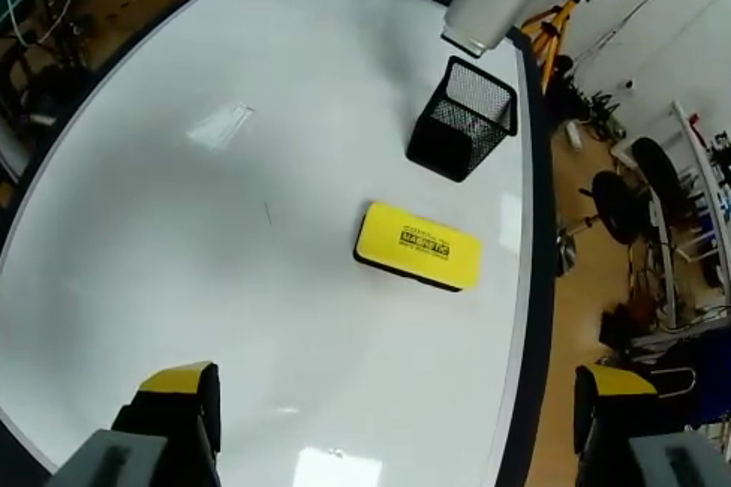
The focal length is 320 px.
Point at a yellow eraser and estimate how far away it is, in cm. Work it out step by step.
Position in the image: (405, 244)
Edges: (361, 229), (478, 268)
Size in pixels = √((478 - 361)² + (268 - 229)²) = 123 px
Real size ≈ 11.0 cm
Distance = focal length × real size / size in pixels = 320 × 11.0 / 123 = 28.6 cm
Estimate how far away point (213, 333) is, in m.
0.211
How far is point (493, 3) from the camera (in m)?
0.181
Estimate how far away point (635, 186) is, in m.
2.068
